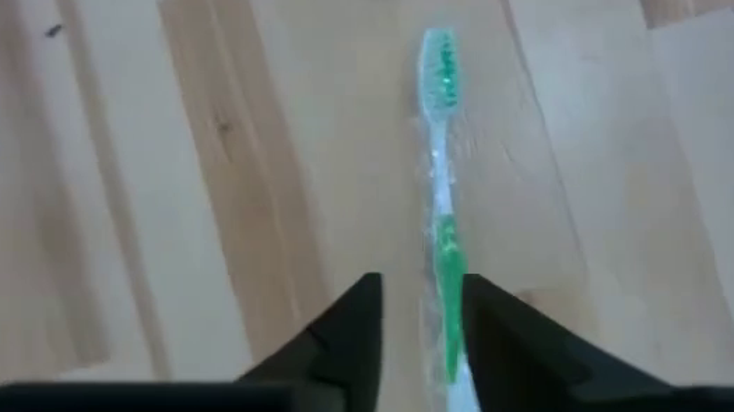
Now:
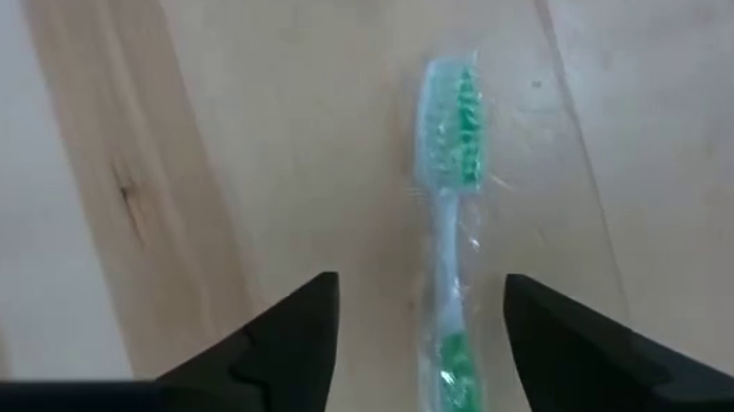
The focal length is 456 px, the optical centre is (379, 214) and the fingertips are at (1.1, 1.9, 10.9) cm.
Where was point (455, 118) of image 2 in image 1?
[441, 64]
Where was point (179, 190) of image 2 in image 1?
[260, 128]
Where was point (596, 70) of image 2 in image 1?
[541, 39]
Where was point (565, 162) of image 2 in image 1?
[520, 101]
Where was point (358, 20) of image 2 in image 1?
[377, 7]
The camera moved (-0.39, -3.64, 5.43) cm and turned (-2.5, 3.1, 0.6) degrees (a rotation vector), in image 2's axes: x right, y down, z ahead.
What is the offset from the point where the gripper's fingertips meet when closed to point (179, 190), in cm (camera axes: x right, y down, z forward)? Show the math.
Same point in image 1: (260, 128)
Lens distortion: small
With the camera's turn undone = (260, 128) rotated by (2.5, -3.1, -0.6) degrees = (231, 107)
Shift in y = 107 - 190 = -83 px
Pixels from centre = 107 - 214 = -107 px
Depth = (focal length · move down - pixels from centre · move ahead) / shift = (456 · (-3.64) - (-107) · 5.43) / (-83) = (-1659.84 - (-581.01)) / (-83) = -1078.83 / (-83) = 13.0 cm
Right of the camera = (x - centre x) · depth / focal length = (179 - 379) · 13.0 / 456 = -5.7 cm
Down from the camera = (y - centre y) · depth / focal length = (190 - 214) · 13.0 / 456 = -0.7 cm
Offset = (right, down, depth) - fingertips = (-5.7, -0.7, 13.0) - (1.1, 1.9, 10.9) = (-6.8, -2.6, 2.1) cm
Between the fingers? no
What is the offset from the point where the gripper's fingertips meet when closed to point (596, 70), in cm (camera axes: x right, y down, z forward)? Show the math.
Same point in image 1: (541, 39)
Lens distortion: small
With the camera's turn undone = (541, 39) rotated by (2.5, -3.1, -0.6) degrees = (514, 18)
Shift in x = 514 - 596 = -82 px
Pixels from centre = 514 - 379 = 135 px
Depth = (focal length · move right - pixels from centre · move ahead) / shift = (456 · (-0.39) - 135 · 5.43) / (-82) = (-177.84 - 733.05) / (-82) = -910.89 / (-82) = 11.1 cm
Right of the camera = (x - centre x) · depth / focal length = (596 - 379) · 11.1 / 456 = 5.3 cm
Down from the camera = (y - centre y) · depth / focal length = (70 - 214) · 11.1 / 456 = -3.5 cm
Offset = (right, down, depth) - fingertips = (5.3, -3.5, 11.1) - (1.1, 1.9, 10.9) = (4.2, -5.4, 0.2) cm
Between the fingers? no
